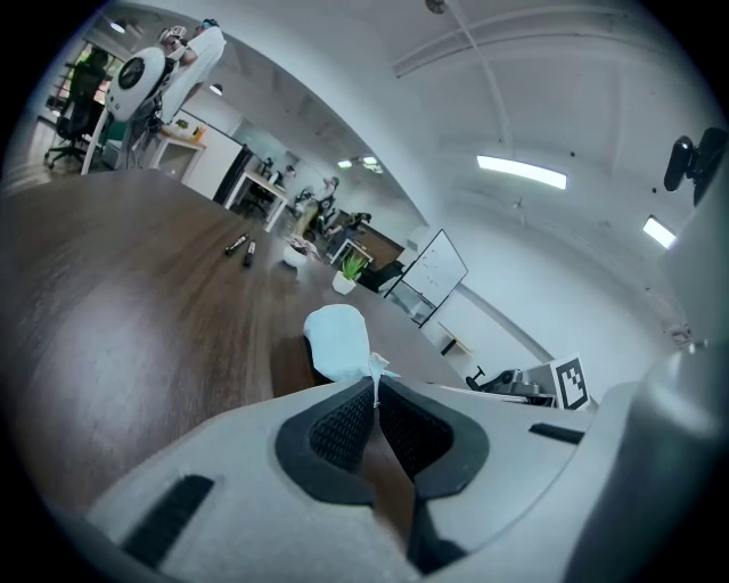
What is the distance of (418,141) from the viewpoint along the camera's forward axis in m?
2.393

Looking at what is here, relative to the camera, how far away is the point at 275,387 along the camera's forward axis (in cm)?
15.1

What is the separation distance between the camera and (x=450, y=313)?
2.912 meters

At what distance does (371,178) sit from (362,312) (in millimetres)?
5348

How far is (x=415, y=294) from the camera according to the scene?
2815mm

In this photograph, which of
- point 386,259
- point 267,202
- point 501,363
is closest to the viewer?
point 501,363

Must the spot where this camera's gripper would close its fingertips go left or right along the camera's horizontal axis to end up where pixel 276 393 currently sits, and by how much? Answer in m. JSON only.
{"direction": "left", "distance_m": 0.104}

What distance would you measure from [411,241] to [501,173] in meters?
2.220

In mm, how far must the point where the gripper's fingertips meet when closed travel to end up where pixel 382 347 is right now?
297

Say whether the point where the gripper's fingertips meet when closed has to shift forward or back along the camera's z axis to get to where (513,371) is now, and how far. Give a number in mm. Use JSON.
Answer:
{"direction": "forward", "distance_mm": 57}

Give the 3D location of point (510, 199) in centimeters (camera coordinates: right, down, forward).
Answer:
(242.6, -160.6, 231.0)

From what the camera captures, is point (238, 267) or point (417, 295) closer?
point (238, 267)

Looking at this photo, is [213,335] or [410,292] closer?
[213,335]

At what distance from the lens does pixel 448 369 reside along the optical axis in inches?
23.86

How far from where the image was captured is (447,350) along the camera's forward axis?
8.015 feet

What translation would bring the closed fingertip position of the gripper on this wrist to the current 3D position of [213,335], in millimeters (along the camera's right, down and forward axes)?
(-174, -7, 32)

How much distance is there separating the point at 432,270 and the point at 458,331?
1.197m

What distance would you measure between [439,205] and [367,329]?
149.82 inches

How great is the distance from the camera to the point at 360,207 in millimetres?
4993

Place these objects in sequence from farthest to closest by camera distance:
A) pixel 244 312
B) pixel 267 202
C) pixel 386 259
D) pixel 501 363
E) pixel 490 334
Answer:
1. pixel 386 259
2. pixel 267 202
3. pixel 490 334
4. pixel 501 363
5. pixel 244 312

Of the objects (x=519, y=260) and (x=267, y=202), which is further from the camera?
(x=267, y=202)

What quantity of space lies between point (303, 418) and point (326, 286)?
1.439ft

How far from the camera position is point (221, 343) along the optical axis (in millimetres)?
143

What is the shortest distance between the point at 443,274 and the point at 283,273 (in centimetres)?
262.0

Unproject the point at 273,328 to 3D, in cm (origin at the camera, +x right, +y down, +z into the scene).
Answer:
(-13.5, 5.1, 21.8)

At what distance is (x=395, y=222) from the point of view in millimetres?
4525

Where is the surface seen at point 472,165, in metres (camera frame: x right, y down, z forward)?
(1.816, -2.285, 2.446)
